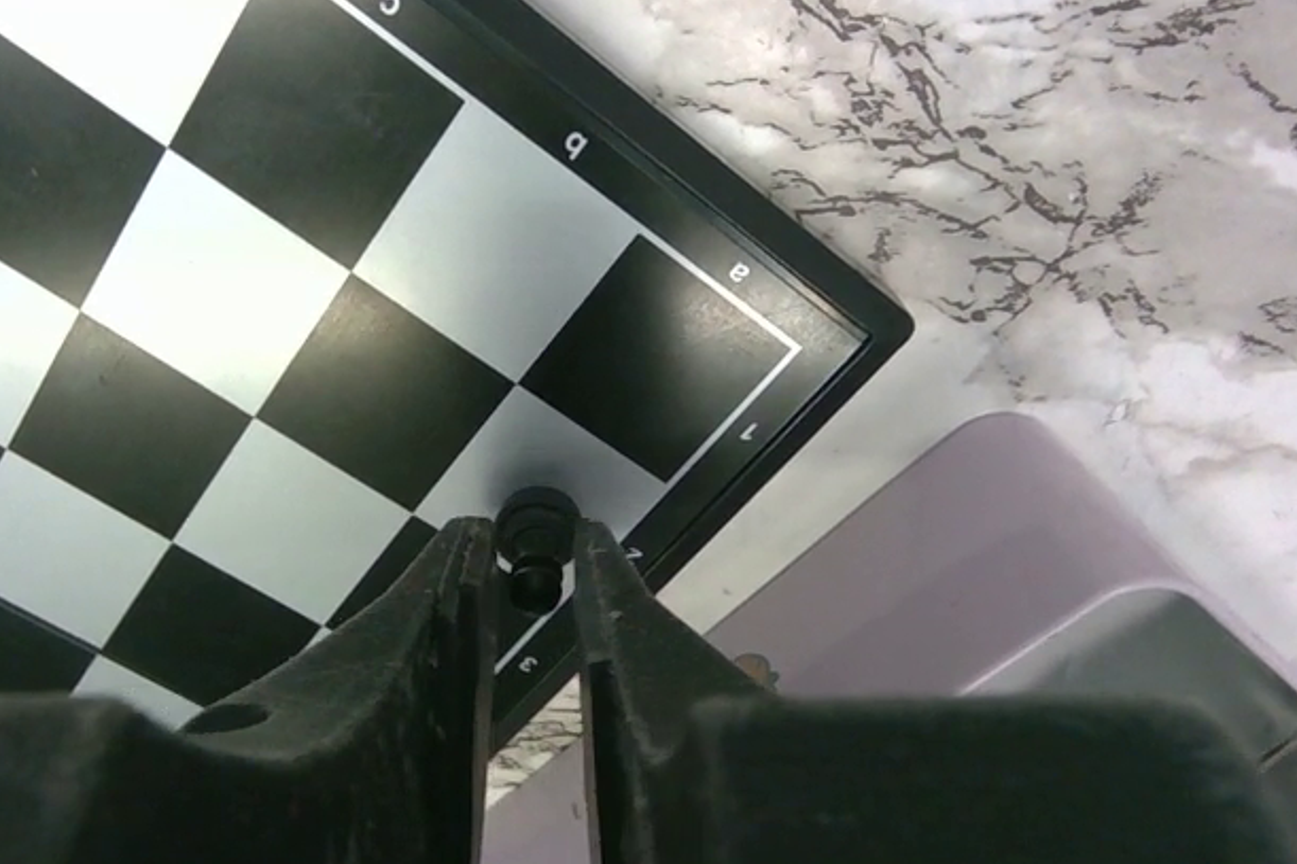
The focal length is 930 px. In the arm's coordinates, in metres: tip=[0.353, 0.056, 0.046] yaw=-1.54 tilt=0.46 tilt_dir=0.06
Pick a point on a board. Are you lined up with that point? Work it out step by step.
Board: at (200, 257)
Going straight down, the gripper lands at: (535, 513)
Offset right in the image ≈ -0.051 m
Offset up in the image ≈ 0.045 m
Image right, in the arm's axes = (cos(yaw), sin(yaw)) = (cos(-1.54), sin(-1.54)) = (0.031, -1.000)
Image up, in the arm's axes = (-sin(yaw), cos(yaw)) = (1.000, 0.031)
Move = offset right × image right + offset up × image up = -0.051 × (0.031, -1.000) + 0.045 × (1.000, 0.031) = (0.043, 0.052) m
Goal = tip + move = (0.353, 0.056) + (0.043, 0.052) = (0.396, 0.108) m
Distance to move = √(0.043² + 0.052²) = 0.067 m
Lined up (within 0.02 m)? 0.067 ≥ 0.02, so no
